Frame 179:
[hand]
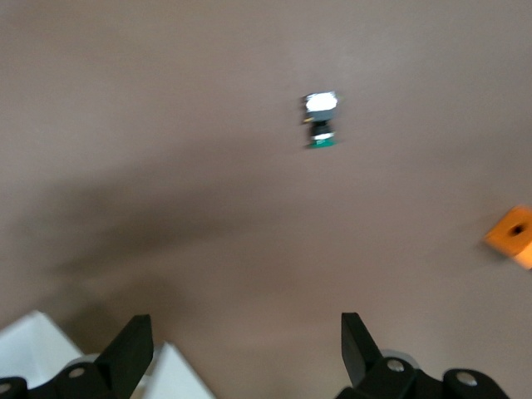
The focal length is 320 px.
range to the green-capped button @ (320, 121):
47.1 cm
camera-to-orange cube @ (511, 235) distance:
50.1 cm
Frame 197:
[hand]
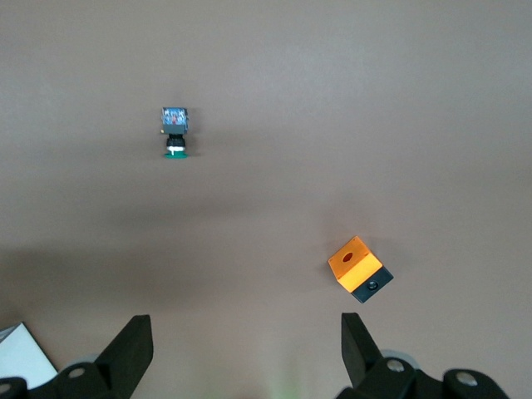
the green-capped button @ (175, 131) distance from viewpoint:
49.6 cm
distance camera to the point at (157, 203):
55.6 cm
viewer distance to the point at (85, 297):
60.1 cm
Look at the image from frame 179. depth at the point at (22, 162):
50.4 cm
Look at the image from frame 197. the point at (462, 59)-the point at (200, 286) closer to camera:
the point at (462, 59)
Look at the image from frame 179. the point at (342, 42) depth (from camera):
46.1 cm
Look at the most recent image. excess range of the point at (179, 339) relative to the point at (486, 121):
10.2 cm
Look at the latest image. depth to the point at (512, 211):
58.4 cm
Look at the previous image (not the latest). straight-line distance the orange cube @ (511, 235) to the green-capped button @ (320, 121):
35.2 cm
